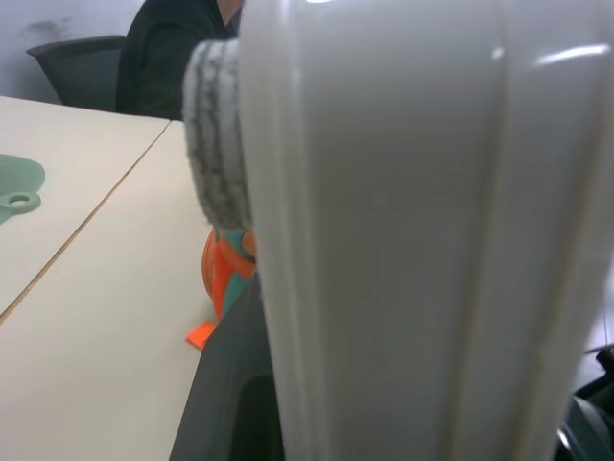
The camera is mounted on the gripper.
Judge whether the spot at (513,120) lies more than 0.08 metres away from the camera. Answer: No
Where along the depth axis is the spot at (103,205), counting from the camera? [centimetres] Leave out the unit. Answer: 42.3
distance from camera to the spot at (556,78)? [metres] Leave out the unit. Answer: 0.042
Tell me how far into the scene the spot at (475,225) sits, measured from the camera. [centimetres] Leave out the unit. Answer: 4.8
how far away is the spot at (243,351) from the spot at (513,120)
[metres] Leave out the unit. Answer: 0.052
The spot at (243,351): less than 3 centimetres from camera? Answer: No
